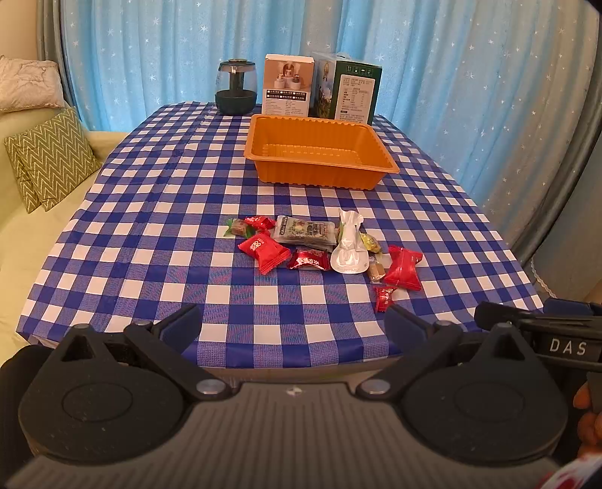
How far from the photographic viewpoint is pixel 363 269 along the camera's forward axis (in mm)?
355

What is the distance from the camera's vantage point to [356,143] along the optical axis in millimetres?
623

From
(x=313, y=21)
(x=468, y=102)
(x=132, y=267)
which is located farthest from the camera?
(x=468, y=102)

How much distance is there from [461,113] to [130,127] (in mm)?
1518

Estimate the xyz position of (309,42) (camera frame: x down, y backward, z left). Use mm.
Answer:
(-652, -772, -55)

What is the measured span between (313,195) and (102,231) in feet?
1.191

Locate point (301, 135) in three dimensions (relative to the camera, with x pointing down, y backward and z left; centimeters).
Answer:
(-23.3, -60.8, -1.8)

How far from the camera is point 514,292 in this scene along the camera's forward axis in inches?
13.84

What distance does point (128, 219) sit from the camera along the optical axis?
0.397 m

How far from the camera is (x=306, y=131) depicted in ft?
1.980

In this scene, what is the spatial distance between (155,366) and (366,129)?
0.636m

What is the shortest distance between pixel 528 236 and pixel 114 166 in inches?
66.11

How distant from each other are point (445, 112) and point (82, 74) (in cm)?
171.9

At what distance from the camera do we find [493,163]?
1.000 meters

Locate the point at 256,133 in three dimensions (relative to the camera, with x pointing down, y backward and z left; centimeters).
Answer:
(-21.4, -54.5, 7.6)

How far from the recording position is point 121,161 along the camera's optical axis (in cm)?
52.2

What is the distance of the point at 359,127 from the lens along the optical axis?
0.602 m

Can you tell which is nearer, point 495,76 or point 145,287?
point 145,287

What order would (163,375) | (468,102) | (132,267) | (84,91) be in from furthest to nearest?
(84,91) → (468,102) → (132,267) → (163,375)

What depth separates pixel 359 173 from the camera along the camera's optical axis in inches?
18.88

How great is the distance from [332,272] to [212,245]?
0.546 ft

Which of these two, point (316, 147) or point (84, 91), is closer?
point (316, 147)
